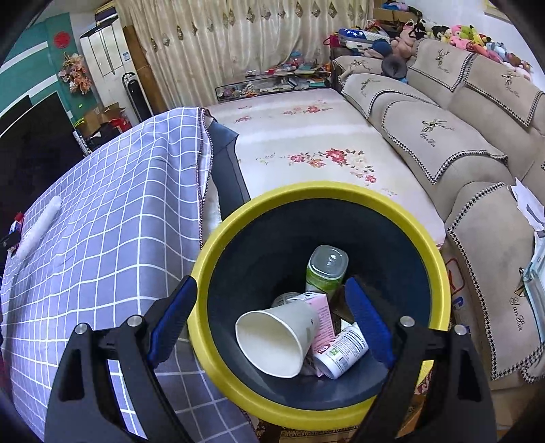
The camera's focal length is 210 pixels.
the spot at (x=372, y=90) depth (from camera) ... 109 cm
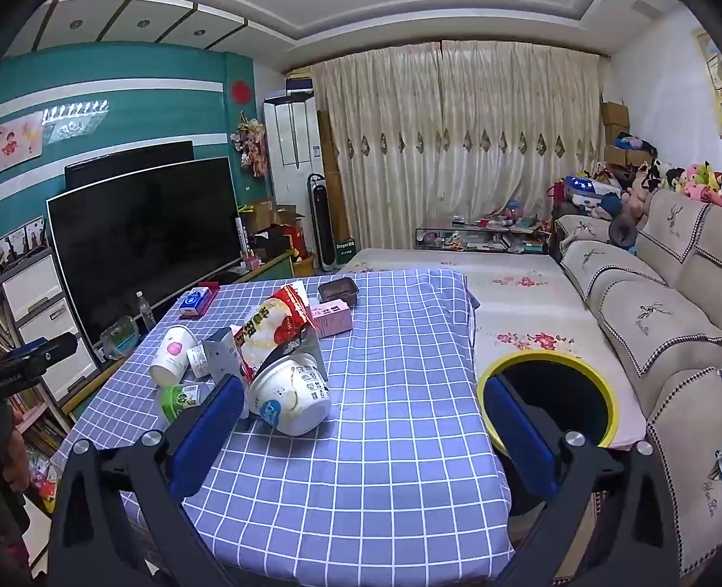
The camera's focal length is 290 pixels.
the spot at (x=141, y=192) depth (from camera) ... 132 cm
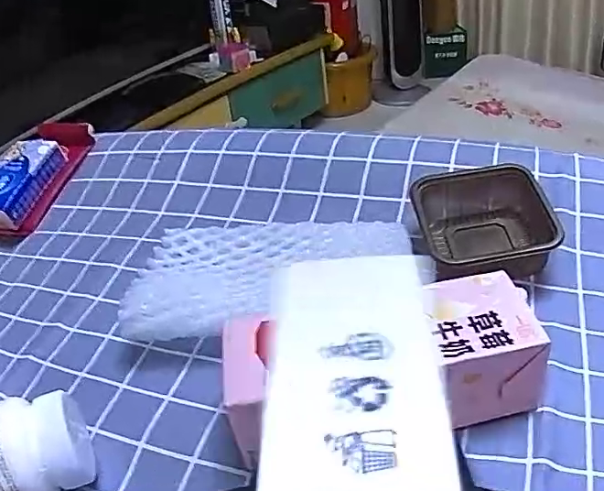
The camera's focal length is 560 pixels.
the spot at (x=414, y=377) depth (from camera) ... 9 cm
